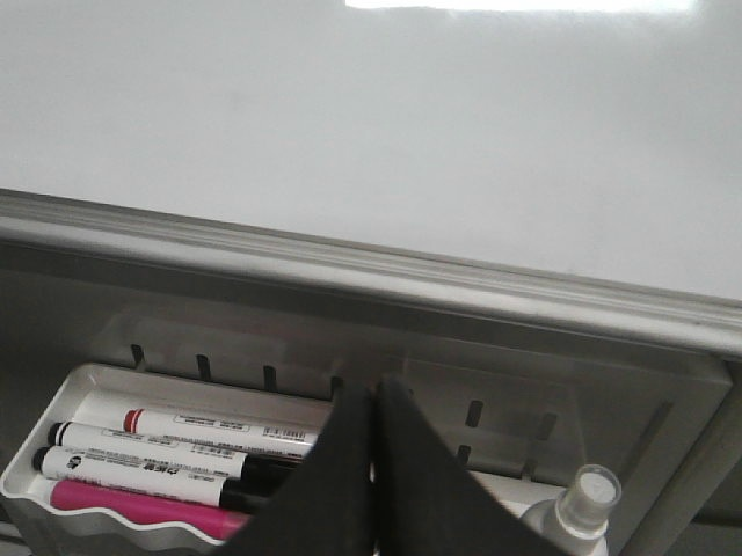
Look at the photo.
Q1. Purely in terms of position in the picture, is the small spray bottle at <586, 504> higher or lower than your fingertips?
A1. lower

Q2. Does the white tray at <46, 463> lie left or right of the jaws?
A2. left

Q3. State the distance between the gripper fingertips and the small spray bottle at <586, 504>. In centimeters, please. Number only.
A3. 18.4

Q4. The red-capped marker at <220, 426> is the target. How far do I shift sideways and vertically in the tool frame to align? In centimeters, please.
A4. 8.8 left, 13.4 down

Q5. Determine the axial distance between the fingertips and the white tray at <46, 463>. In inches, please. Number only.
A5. 6.0

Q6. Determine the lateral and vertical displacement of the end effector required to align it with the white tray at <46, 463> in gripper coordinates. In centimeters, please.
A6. 17.3 left, 13.4 down

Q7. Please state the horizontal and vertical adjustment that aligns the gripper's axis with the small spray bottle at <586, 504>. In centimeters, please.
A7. 9.5 right, 11.9 down

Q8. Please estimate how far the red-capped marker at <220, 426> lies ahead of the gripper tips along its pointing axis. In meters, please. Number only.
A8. 0.181

